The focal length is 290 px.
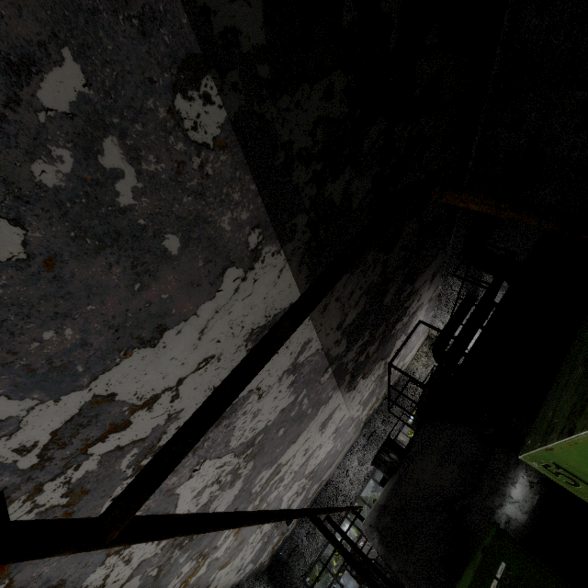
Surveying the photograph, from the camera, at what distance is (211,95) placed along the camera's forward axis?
3.23m

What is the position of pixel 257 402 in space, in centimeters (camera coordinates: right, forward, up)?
(-89, 718, -266)

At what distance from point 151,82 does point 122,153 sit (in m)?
0.72

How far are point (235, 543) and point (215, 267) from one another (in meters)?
11.5

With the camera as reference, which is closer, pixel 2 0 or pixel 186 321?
pixel 2 0

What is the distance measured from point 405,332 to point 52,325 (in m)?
15.6

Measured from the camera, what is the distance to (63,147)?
2535 millimetres

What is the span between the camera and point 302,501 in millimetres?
15898

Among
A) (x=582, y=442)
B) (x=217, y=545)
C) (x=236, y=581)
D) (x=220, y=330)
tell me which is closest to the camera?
(x=582, y=442)

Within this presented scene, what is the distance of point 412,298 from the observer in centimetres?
1385

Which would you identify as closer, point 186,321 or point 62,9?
point 62,9

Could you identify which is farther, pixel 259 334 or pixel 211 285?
pixel 259 334

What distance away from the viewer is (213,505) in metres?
7.93

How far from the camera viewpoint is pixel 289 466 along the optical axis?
37.4ft

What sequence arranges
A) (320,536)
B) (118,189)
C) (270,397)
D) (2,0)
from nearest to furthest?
1. (2,0)
2. (118,189)
3. (270,397)
4. (320,536)

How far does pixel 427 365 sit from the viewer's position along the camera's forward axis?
2119 cm

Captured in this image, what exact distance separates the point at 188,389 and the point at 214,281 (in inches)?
80.7

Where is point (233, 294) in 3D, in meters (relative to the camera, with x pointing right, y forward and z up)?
(-1.00, 4.88, -0.01)

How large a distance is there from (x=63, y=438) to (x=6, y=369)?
136 centimetres

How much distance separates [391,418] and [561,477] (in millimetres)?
19793

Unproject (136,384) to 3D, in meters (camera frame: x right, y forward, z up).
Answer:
(-2.27, 4.23, -1.30)

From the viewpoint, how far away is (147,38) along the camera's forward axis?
2.62 m

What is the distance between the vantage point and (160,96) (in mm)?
2887
